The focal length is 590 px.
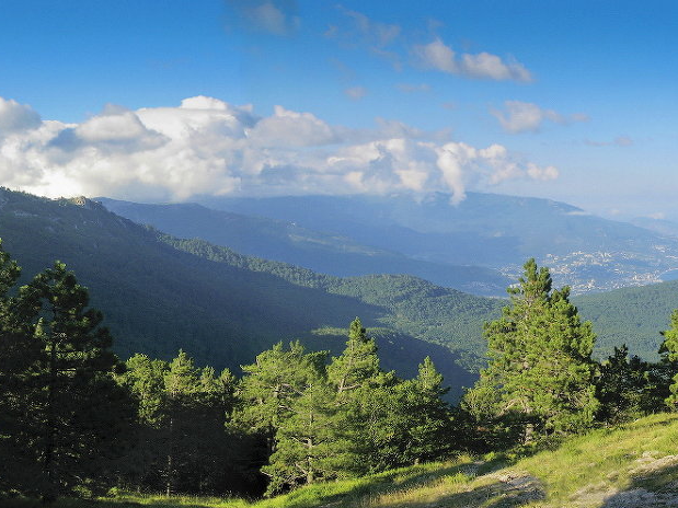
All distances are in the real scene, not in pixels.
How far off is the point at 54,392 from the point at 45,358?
1747 mm

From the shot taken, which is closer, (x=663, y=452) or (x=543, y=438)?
(x=663, y=452)

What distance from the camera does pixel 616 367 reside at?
48223mm

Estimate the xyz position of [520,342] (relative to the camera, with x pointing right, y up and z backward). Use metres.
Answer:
(13.99, -6.99, -49.29)

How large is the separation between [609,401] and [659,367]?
23.7 ft

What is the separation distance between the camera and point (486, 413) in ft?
178

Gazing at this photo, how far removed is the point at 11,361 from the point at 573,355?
34486 millimetres

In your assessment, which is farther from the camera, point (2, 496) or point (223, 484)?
point (223, 484)

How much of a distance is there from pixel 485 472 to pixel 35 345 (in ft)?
70.9

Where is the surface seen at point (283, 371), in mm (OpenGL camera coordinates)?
(-5065, -10163, -50818)

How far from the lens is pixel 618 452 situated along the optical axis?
25113 mm

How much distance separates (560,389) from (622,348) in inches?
564

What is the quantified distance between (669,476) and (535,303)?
3069 cm

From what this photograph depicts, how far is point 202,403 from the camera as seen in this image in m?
52.9

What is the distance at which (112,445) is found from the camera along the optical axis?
2873 centimetres

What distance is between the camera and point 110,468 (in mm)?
28762

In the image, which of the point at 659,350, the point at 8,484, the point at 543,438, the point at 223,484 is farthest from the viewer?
the point at 223,484

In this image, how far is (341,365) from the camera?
47538 mm

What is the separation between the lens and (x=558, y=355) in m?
42.0

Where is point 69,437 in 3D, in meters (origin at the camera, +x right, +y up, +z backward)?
(-12.97, -8.81, -26.85)

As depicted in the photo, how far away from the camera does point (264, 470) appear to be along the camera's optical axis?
45.8 metres

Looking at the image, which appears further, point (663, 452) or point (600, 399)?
point (600, 399)

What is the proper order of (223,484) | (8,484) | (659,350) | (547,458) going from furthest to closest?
(223,484)
(659,350)
(547,458)
(8,484)
